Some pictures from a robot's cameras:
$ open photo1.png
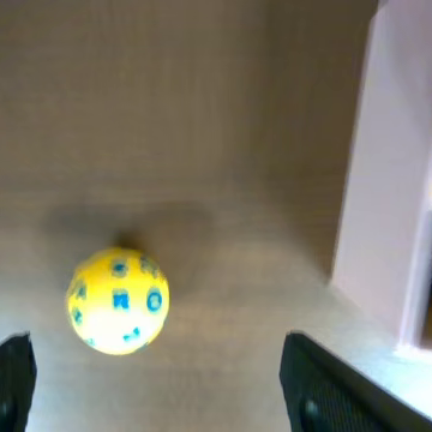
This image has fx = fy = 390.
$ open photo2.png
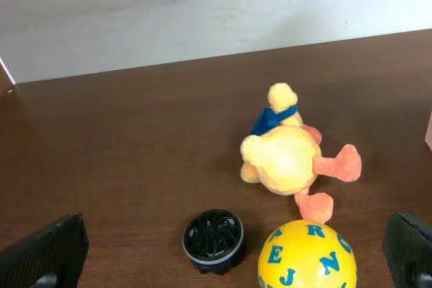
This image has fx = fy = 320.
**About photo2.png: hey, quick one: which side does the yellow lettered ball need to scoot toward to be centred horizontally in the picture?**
left

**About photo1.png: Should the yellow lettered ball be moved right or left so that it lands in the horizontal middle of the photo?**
right

